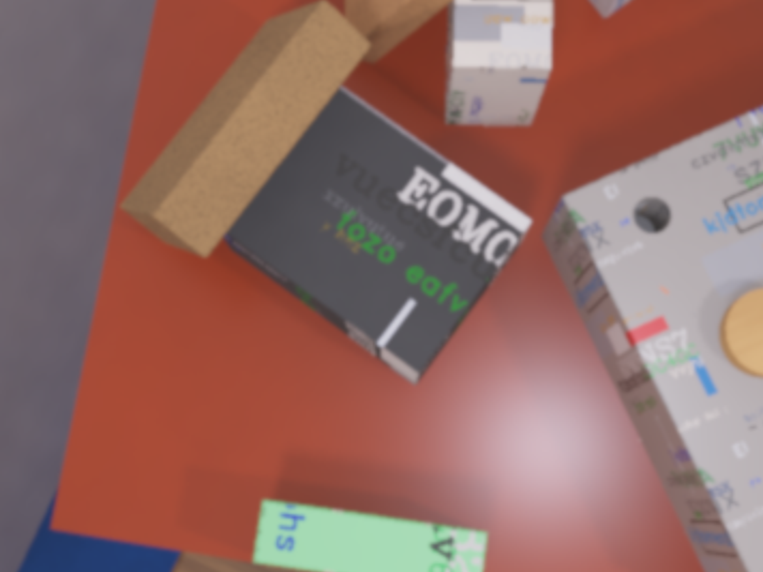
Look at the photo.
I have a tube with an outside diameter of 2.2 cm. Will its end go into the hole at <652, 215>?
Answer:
Nope.
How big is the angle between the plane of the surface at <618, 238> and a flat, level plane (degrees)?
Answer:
0
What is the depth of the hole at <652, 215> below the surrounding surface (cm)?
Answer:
2.7
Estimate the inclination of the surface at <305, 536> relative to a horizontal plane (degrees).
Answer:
0
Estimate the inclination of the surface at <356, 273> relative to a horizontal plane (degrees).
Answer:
0
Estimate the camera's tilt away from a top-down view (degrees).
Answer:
11
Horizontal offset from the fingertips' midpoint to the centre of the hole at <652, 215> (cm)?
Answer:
15.4
